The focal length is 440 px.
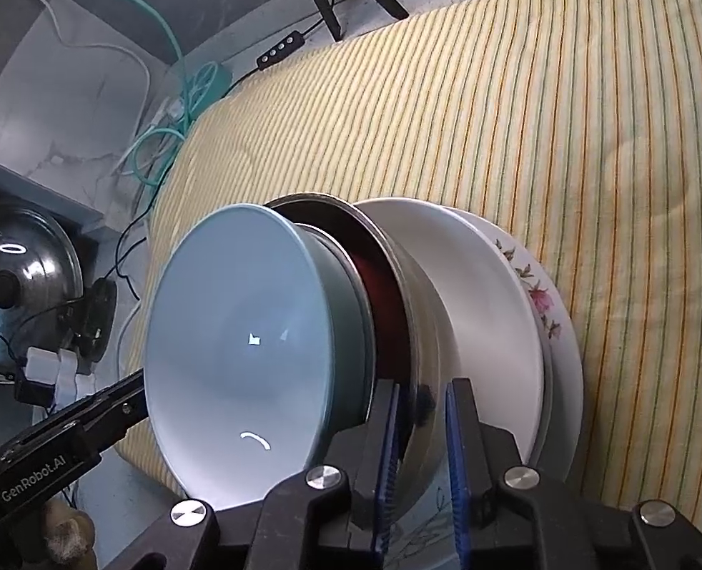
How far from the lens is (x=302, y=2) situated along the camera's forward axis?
19.40 inches

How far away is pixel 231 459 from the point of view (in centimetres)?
14.6

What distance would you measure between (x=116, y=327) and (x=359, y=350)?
1.877 ft

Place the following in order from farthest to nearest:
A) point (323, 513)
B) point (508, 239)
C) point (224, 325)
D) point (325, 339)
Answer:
point (508, 239)
point (224, 325)
point (325, 339)
point (323, 513)

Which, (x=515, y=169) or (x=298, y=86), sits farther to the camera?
(x=298, y=86)

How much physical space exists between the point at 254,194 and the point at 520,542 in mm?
357

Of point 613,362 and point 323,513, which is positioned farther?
point 613,362

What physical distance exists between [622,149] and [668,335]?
4.05 inches

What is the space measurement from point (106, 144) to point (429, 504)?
0.69 metres

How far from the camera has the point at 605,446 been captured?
0.16 meters

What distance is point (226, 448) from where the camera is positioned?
0.15 metres

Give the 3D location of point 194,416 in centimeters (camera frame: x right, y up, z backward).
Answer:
(-6.3, -5.1, -16.1)

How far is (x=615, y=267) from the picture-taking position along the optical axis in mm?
184

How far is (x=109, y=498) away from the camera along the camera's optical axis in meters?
0.49

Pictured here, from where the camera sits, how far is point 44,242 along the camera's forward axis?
2.125 ft

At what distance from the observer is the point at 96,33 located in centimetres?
55.8

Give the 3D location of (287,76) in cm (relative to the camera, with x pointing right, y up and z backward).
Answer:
(-7.3, 21.4, -42.0)

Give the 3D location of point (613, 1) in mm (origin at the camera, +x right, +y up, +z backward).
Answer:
(173, 199, -218)

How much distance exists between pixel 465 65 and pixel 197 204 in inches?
11.72

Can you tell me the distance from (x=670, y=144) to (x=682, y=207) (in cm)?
3.8

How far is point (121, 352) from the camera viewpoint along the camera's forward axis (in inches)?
21.35

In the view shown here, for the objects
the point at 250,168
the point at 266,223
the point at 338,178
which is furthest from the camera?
the point at 250,168

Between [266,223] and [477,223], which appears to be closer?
[266,223]
